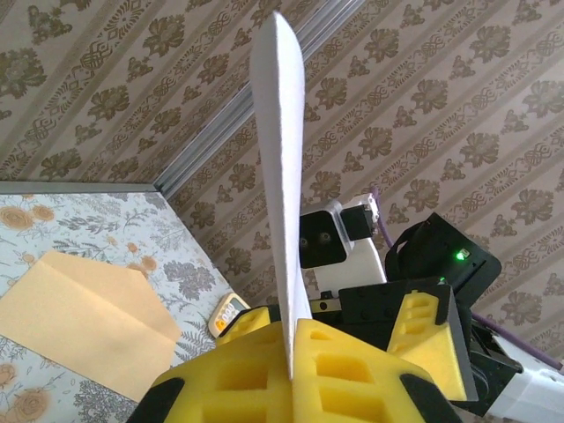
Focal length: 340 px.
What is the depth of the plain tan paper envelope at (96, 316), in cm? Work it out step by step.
Real size: about 21.7 cm
Opposite edges: (21, 279), (172, 354)
Size in pixels = sqrt((172 - 21)^2 + (354 - 279)^2) = 169 px
Depth = focal length * real size / size in pixels = 340 * 21.7 / 169 = 43.7 cm
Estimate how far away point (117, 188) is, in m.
0.687
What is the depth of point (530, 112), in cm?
62.7
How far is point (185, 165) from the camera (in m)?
0.813
